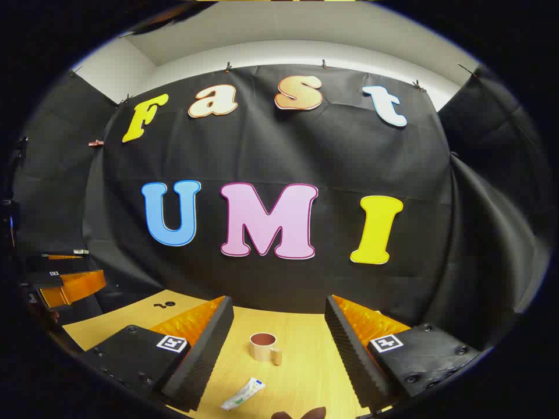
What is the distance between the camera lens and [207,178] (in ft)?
2.34

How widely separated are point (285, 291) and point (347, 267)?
0.910 feet

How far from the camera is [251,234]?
69.8 cm

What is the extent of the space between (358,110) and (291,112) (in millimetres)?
290

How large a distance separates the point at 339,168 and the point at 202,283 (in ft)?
2.72

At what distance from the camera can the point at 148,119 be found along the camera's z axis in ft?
2.23

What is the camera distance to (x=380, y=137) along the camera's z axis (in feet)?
2.11

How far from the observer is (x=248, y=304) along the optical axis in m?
0.76

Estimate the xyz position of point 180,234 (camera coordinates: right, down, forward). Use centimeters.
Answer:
(-42.5, 12.1, 72.4)

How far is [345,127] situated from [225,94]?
0.56m

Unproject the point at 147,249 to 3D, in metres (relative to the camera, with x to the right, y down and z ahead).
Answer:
(-0.670, 0.223, 0.758)

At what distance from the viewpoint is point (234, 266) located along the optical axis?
725mm

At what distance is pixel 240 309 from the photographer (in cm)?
74.6

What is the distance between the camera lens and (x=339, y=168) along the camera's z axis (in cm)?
67.1

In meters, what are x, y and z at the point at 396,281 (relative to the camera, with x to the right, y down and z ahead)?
(0.520, 0.358, 0.654)

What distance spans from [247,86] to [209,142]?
359mm

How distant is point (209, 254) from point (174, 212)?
0.25 metres

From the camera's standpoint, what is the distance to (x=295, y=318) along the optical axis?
2.234ft
